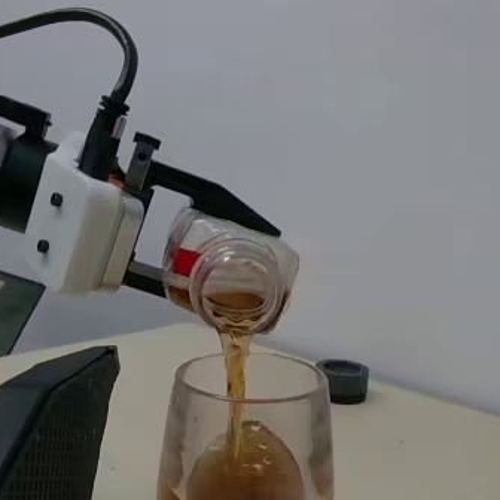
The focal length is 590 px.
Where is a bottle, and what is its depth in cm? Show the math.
Pixel: (228, 273)
Endpoints: (164, 255), (287, 297)
Apparent size = √((287 − 164)² + (297 − 255)²) = 130 px
True size ≈ 5.6 cm
Depth = focal length × true size ÷ apparent size = 590 × 5.6 ÷ 130 = 25.4 cm
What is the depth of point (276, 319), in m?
0.243
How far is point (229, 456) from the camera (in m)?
0.212
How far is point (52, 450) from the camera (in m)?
0.073
